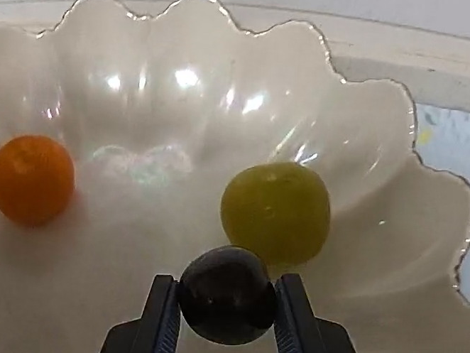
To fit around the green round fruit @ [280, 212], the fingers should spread 1.8 inches.
